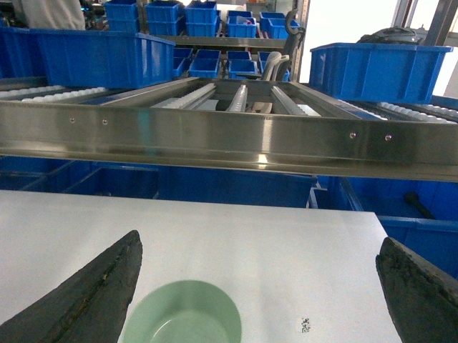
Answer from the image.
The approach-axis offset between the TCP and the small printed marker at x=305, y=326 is 0.131 m.
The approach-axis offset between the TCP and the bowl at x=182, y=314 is 0.137 m.
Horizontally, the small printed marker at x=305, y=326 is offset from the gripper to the right.
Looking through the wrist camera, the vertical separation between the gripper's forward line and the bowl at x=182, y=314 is 0.246 m down.
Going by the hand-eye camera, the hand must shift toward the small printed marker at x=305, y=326 down.
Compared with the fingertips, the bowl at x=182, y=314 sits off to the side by 0.075 m to the left.
